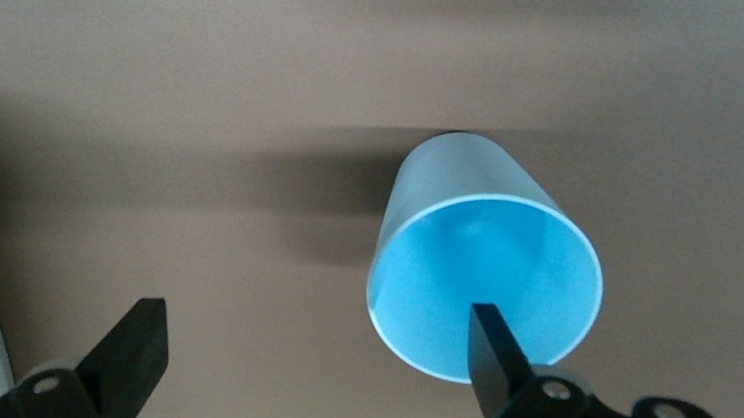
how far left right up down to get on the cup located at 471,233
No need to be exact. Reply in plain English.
Translate 69 millimeters to the right and 7 millimeters up.
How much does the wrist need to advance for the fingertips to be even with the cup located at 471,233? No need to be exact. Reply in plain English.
Approximately 88 millimeters.
